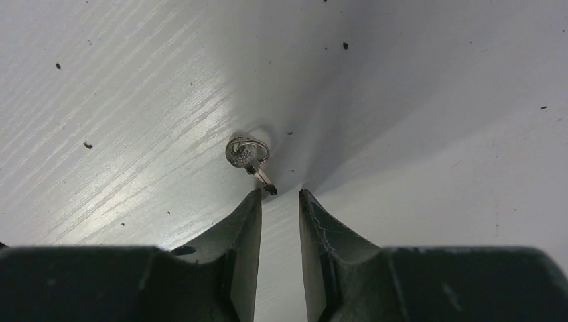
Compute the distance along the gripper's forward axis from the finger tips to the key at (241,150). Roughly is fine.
approx. 0.01 metres
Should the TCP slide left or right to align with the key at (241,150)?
left
